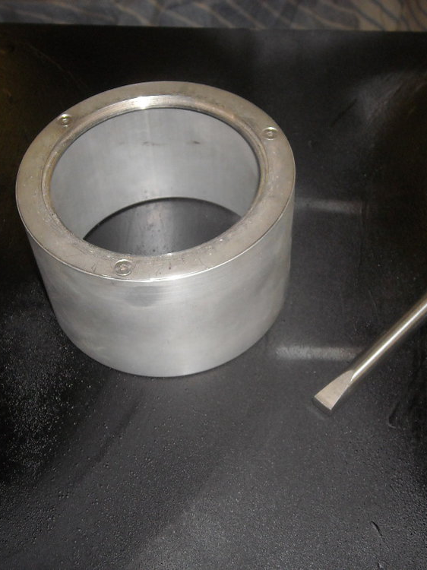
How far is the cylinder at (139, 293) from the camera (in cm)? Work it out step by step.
Edges: (155, 81), (155, 377)
Actual size ~ 14.1 cm
Apparent size = 377 - 81 = 296 px
Focal length ~ 770 px
Depth = focal length * actual size / apparent size = 770 * 14.1 / 296 = 36.7 cm
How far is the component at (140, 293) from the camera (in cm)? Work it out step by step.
Edges: (155, 81), (155, 377)
Actual size ~ 14.1 cm
Apparent size = 377 - 81 = 296 px
Depth = focal length * actual size / apparent size = 770 * 14.1 / 296 = 36.7 cm
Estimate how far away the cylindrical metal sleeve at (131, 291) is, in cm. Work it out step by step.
Edges: (155, 82), (155, 377)
Actual size ~ 14.1 cm
Apparent size = 377 - 82 = 295 px
Depth = focal length * actual size / apparent size = 770 * 14.1 / 295 = 36.8 cm
